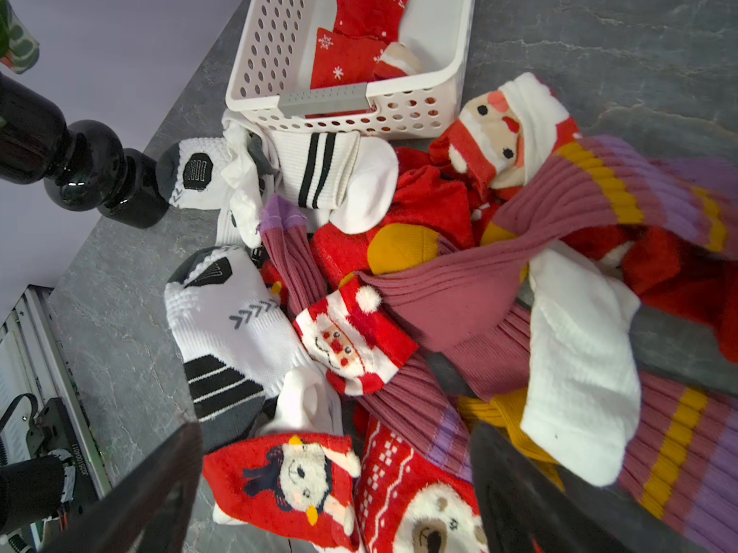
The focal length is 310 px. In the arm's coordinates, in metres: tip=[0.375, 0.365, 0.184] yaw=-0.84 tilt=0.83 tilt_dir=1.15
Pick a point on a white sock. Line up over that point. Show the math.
White sock: at (583, 398)
Going straight down, the gripper lands at: (413, 400)
Offset right in the picture ≈ 0.095 m
Offset up in the picture ≈ 0.006 m
Picture right, in the arm's axes = (cos(yaw), sin(yaw)) = (cos(-0.84), sin(-0.84)) = (0.667, -0.745)
Picture up, in the arm's axes = (-sin(yaw), cos(yaw)) = (0.745, 0.667)
Move = offset right × picture right + offset up × picture up = 0.095 × (0.667, -0.745) + 0.006 × (0.745, 0.667) = (0.068, -0.067) m
Target = tip + move = (0.375, 0.365) + (0.068, -0.067) = (0.443, 0.298) m
Distance to move = √(0.068² + (-0.067)²) = 0.095 m
Already lined up (within 0.02 m)? 0.095 ≥ 0.02, so no
